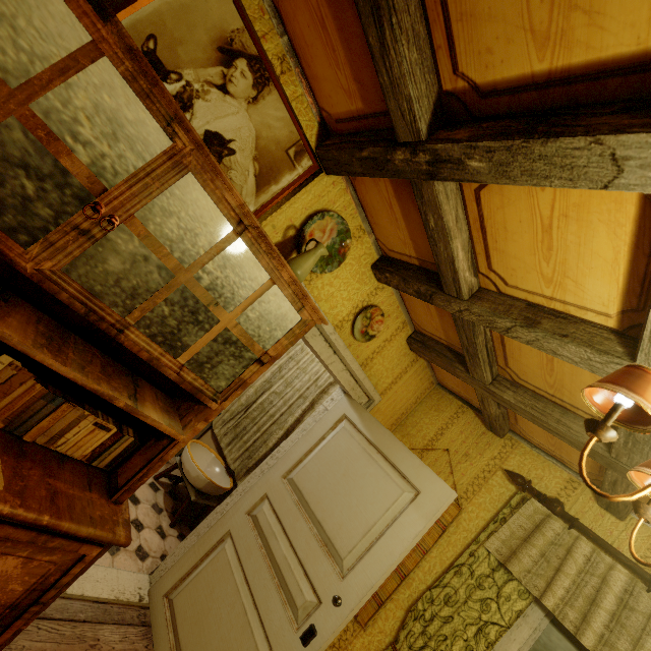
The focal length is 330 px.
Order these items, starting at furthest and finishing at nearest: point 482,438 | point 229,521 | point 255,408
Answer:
point 255,408, point 482,438, point 229,521

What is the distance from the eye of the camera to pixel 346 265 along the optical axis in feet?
7.16

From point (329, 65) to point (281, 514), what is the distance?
2673 mm

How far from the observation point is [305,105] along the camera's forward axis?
1.65 meters

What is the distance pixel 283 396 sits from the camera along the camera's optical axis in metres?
4.14

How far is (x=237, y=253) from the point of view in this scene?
129 cm

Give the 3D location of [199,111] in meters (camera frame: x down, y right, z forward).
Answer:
(-0.93, -0.55, 1.42)

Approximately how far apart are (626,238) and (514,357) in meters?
1.08

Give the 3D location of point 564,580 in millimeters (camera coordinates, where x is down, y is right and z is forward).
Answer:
(1543, 1444, 1971)

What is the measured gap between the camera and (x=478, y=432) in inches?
114

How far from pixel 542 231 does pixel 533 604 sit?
7.74ft

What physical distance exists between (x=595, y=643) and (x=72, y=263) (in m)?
3.08

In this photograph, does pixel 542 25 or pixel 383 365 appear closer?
pixel 542 25

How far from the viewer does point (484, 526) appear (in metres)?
2.46

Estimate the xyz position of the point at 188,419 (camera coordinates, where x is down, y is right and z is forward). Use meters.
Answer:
(0.45, -0.65, 1.55)

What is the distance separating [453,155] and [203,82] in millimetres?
1094

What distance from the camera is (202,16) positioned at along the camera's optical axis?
1308 millimetres

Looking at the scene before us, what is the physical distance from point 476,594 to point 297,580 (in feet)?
3.96

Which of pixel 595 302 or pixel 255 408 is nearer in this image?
pixel 595 302

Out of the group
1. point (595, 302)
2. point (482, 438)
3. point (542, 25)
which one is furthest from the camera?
point (482, 438)

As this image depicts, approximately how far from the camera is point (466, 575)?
2.21m

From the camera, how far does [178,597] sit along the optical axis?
2.28 metres
